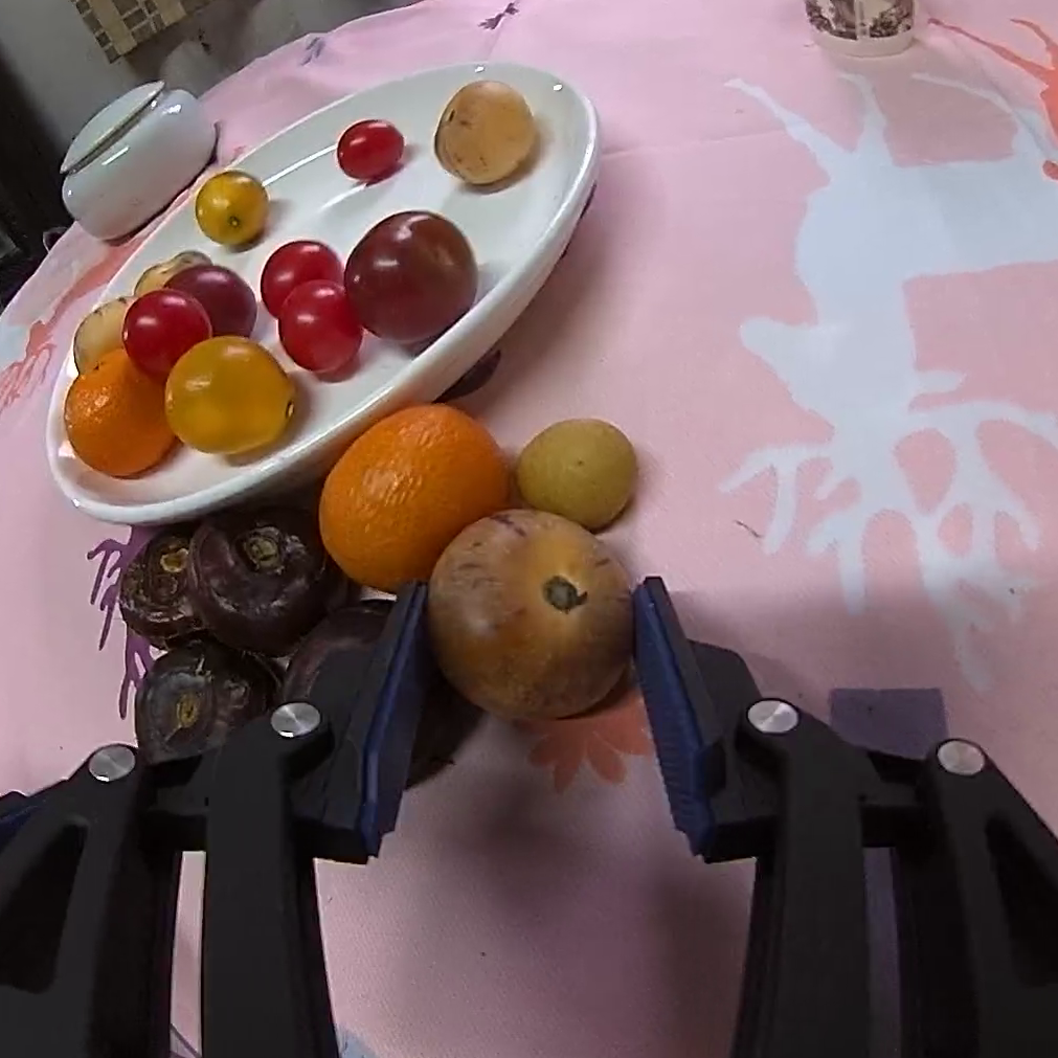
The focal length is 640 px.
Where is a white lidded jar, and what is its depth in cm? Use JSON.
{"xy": [138, 160], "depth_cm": 37.8}
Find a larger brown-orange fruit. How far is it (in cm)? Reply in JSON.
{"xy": [531, 628], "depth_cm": 11.1}
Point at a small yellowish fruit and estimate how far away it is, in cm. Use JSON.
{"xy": [576, 472], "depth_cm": 14.0}
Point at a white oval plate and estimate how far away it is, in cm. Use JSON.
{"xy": [576, 190], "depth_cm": 17.3}
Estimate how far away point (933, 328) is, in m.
0.144
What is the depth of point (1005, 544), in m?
0.109
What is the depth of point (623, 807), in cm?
11.1
